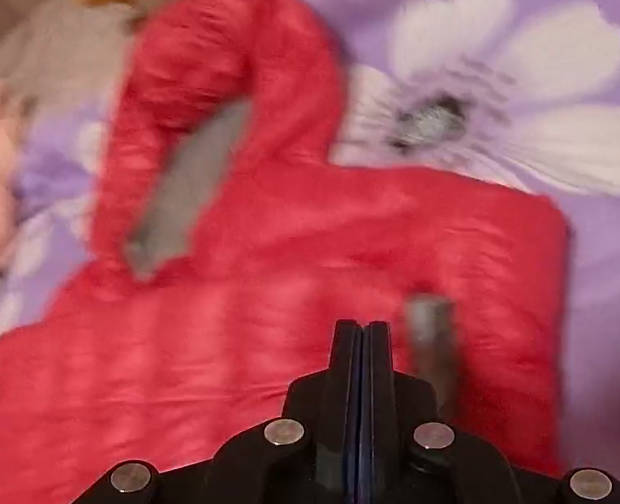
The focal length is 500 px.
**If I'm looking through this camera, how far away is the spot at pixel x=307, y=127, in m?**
approx. 0.301 m

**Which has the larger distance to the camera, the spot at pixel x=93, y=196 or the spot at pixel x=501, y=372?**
the spot at pixel x=93, y=196

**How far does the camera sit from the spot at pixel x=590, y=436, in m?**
approx. 0.143 m

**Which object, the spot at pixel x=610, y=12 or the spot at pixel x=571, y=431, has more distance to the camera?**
the spot at pixel x=610, y=12

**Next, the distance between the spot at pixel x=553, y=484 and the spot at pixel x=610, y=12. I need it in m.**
approx. 0.272 m

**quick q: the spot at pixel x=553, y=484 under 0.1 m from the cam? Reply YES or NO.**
YES

